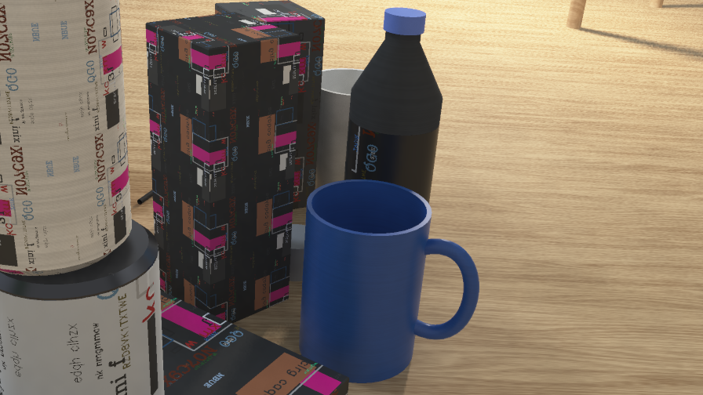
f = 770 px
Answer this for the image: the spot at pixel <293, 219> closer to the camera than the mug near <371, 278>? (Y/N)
N
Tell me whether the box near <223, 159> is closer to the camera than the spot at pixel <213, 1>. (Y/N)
Y
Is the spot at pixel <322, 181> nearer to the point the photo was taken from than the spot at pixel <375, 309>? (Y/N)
N
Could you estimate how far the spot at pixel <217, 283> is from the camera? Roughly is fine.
52 centimeters
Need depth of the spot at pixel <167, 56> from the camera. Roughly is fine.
48 centimeters
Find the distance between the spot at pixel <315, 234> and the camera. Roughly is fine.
47 centimeters
